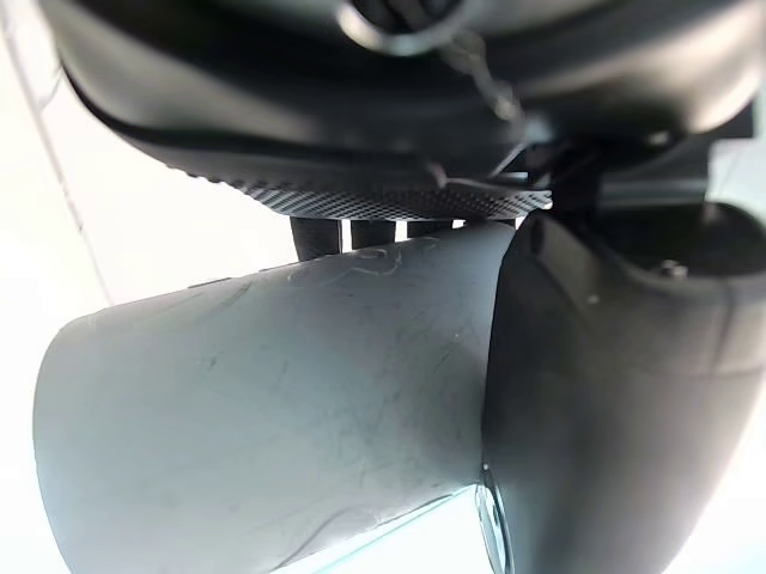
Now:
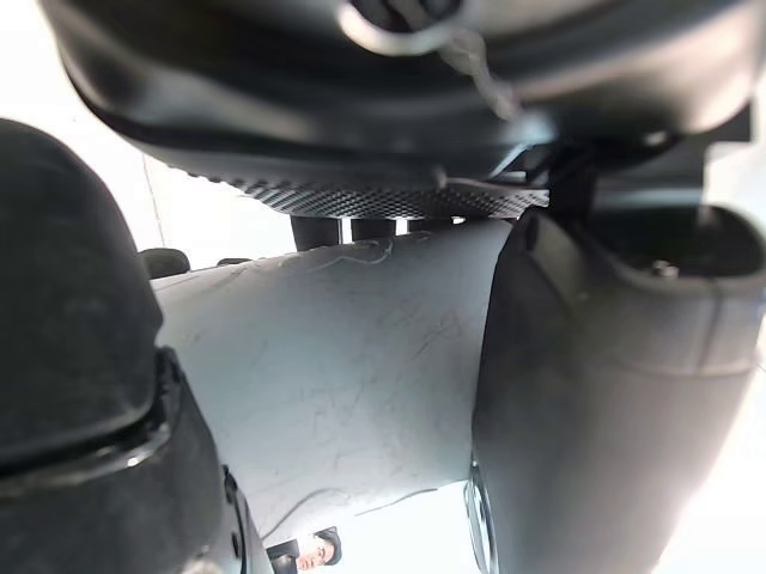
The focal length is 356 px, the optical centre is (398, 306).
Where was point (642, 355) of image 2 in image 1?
moved
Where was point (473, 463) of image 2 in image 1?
on the gripper
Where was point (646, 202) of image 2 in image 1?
moved
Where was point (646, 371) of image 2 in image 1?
moved
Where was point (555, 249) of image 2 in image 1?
on the gripper
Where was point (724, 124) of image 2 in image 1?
on the gripper
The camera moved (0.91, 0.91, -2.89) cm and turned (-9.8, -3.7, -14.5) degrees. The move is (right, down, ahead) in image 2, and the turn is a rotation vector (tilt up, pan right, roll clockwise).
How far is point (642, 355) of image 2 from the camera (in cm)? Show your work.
Same point in image 1: it moved, so can't triangulate
Estimated depth: about 4.7 cm
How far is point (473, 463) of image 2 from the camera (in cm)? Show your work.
Same point in image 1: it moves with the camera, so can't triangulate
Estimated depth: about 8.2 cm
